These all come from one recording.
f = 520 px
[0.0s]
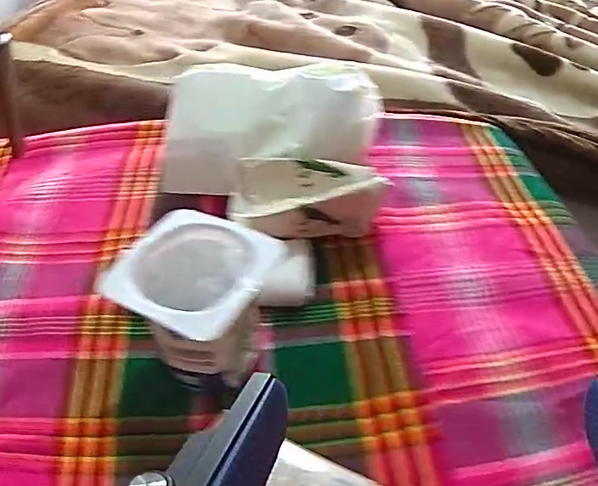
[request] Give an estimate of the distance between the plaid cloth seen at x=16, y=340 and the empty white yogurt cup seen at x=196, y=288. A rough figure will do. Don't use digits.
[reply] thirteen centimetres
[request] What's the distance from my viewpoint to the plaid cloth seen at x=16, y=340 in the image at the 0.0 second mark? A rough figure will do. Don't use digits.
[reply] twenty-five centimetres
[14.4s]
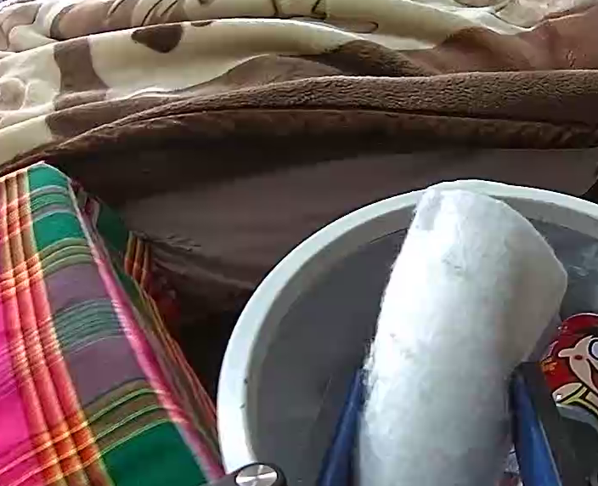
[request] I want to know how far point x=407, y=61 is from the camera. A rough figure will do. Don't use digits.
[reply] fifty-seven centimetres
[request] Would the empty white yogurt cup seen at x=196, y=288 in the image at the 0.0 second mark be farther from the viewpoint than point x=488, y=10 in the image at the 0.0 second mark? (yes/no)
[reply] no
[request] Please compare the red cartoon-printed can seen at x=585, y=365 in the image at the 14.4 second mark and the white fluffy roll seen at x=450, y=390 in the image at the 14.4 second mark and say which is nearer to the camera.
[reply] the white fluffy roll
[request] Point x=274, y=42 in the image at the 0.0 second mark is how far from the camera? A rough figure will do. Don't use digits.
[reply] seventy-two centimetres
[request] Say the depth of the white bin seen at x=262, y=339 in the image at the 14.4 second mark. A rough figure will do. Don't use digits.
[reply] twenty-three centimetres
